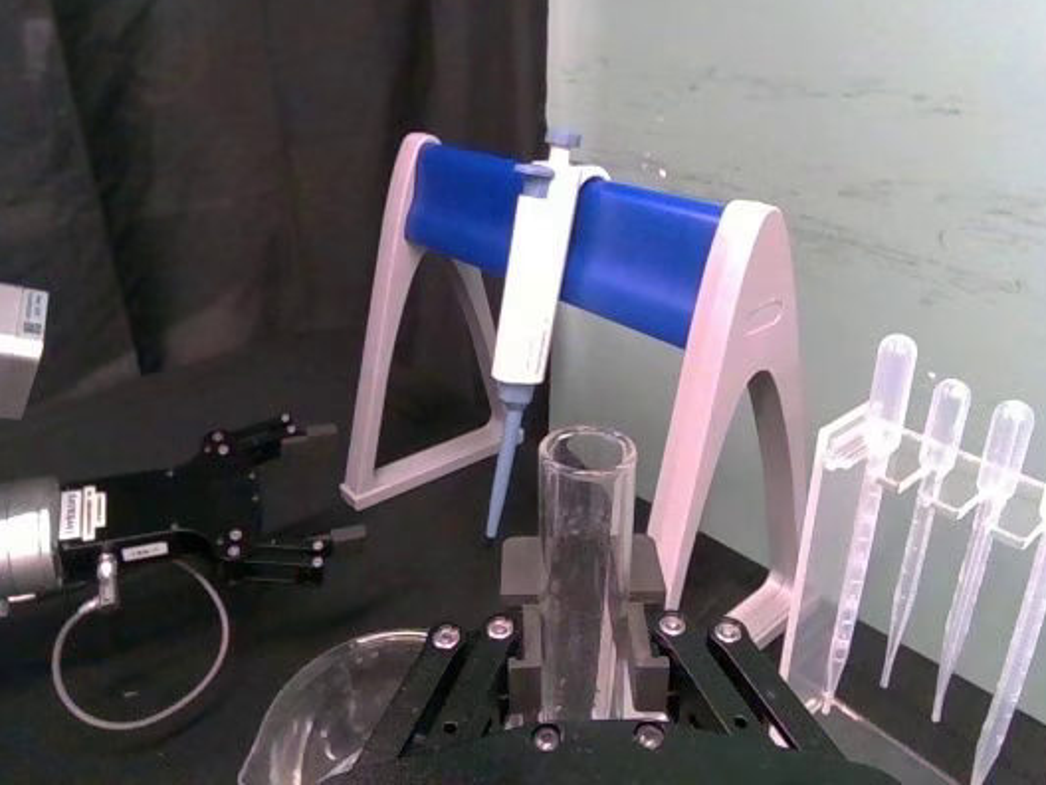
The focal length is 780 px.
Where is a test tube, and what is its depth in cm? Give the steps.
Location: (603, 587)
Edge pixels: (541, 573), (628, 573)
Apparent size = 628 - 541 = 87 px
True size ≈ 1.6 cm
Depth = focal length · true size / apparent size = 780 · 1.6 / 87 = 14.3 cm
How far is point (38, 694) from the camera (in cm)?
43.5
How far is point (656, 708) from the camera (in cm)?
13.8
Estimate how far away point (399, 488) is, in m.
0.61
